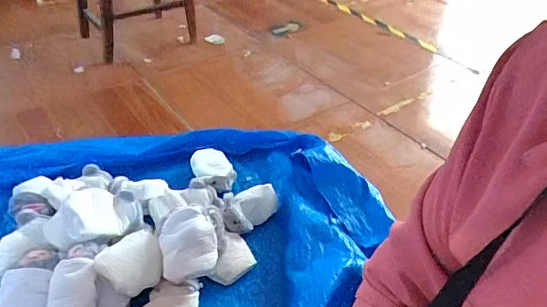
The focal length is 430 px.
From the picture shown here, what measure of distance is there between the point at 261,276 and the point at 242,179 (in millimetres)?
321

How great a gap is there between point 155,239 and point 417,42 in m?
1.739

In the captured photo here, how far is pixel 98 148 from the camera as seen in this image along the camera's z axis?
1.207 meters

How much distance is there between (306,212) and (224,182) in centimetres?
23.9

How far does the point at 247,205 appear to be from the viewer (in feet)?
3.597

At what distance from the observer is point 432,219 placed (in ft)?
1.103

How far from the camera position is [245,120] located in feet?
4.989

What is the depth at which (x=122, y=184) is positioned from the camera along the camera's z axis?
106.1 cm

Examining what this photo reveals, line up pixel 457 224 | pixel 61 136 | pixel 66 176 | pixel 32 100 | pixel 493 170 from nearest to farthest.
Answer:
pixel 493 170 < pixel 457 224 < pixel 66 176 < pixel 32 100 < pixel 61 136

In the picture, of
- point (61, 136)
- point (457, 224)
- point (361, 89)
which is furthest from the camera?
point (361, 89)

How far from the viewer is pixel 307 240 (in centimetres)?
100.4

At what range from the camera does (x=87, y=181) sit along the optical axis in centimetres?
111.7

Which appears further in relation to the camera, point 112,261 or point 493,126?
point 112,261

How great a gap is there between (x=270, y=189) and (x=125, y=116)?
1.951ft

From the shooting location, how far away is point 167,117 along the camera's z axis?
1.478m

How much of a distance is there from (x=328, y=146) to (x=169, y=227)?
56.0 centimetres

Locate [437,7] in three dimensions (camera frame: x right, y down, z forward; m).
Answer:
(0.975, -0.870, 2.544)

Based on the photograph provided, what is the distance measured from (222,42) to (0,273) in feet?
4.455

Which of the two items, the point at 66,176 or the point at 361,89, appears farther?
the point at 361,89

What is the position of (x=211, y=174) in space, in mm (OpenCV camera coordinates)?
(-168, 56, 1161)

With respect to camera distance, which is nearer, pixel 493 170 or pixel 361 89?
pixel 493 170

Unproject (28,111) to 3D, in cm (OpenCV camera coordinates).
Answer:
(-81.3, -13.8, 141.8)

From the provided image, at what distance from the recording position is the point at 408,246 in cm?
37.3
